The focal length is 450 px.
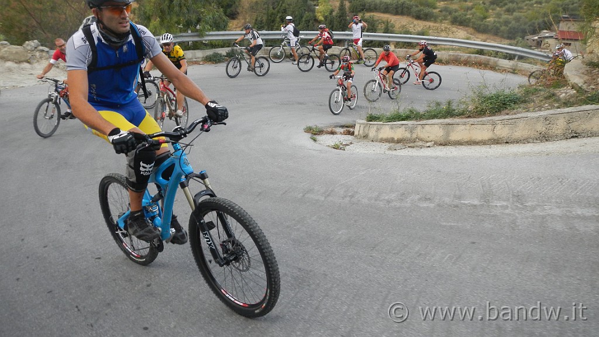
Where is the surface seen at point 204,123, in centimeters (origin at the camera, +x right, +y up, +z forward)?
(-71, 34, 335)

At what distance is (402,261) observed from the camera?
13.8ft

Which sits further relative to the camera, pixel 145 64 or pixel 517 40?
pixel 517 40

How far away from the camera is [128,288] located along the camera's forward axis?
3.93 m

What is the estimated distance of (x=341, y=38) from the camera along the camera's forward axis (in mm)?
22891

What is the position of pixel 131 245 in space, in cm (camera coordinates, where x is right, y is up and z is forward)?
(-163, -74, 434)

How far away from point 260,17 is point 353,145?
28.9 m

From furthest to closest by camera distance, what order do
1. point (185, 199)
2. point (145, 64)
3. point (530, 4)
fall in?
point (530, 4) → point (145, 64) → point (185, 199)

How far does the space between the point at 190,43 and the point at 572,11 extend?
3771 cm

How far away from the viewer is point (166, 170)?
11.8 feet

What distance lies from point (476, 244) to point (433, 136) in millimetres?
3907

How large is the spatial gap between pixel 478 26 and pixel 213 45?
144 feet

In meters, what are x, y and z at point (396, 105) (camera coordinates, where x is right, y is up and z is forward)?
(3.15, 2.06, 14.62)

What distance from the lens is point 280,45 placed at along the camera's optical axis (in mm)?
21734

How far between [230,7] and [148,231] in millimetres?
41463

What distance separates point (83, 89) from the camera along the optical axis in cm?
329

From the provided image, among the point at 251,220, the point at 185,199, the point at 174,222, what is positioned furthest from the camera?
the point at 185,199

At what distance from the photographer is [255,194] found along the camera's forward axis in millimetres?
6156

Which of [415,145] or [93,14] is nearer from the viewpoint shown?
[93,14]

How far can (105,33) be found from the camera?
335 centimetres

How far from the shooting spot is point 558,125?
7.26 meters

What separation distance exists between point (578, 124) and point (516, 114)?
0.95 metres

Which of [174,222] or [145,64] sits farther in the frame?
[145,64]
